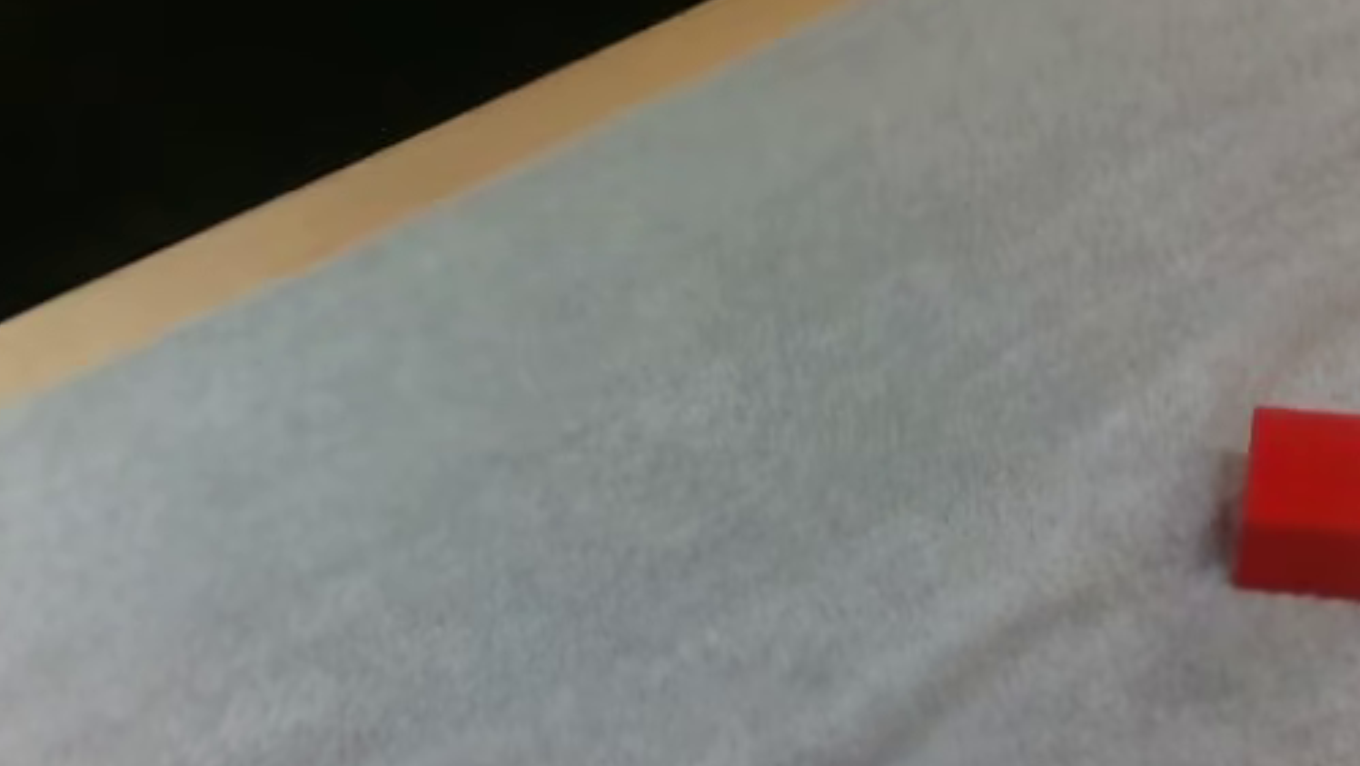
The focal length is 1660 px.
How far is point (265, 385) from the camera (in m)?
0.615
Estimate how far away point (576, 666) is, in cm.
51.3
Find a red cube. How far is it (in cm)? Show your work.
Location: (1320, 489)
Edges: (1309, 592), (1327, 413)
Size in pixels = sqrt((1327 - 1309)^2 + (592 - 413)^2) = 180 px
Physical size ≈ 5.1 cm
Distance = focal length * physical size / size in pixels = 1660 * 5.1 / 180 = 47.0 cm
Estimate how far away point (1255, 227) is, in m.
0.567
